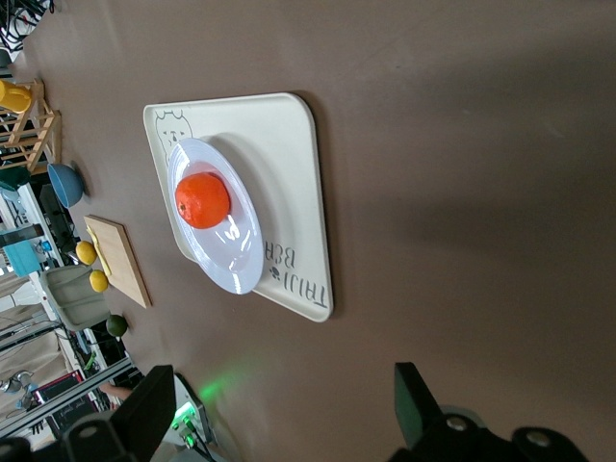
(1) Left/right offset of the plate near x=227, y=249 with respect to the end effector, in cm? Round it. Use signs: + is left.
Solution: +11
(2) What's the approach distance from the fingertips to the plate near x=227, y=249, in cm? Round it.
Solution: 39
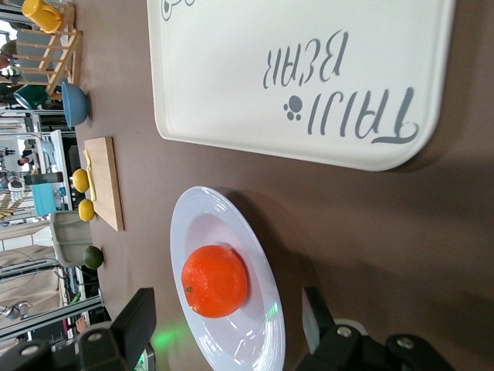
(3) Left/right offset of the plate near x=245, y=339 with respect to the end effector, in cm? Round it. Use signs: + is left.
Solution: -1
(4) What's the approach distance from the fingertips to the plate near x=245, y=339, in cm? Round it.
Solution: 14
